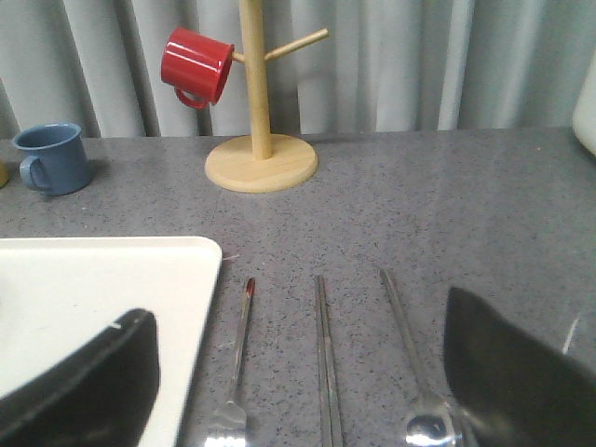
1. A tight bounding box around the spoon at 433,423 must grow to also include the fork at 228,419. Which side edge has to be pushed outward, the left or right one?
left
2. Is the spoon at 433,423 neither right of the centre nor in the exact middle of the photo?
no
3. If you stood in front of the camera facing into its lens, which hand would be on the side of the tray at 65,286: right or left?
right
